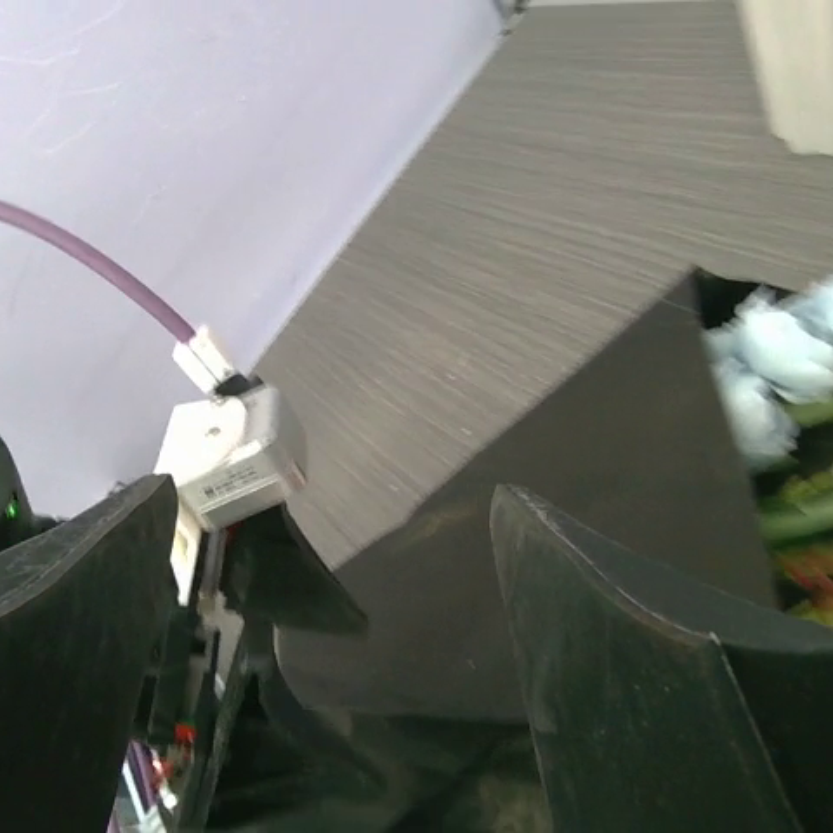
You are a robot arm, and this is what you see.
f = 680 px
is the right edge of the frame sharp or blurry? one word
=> Blurry
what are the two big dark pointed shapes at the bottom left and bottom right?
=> the gripper's fingers
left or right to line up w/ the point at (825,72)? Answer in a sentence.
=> I'd say right.
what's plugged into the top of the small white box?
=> a purple cable
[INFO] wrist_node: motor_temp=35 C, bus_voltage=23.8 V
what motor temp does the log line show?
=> The log shows a motor temperature of 35 C.
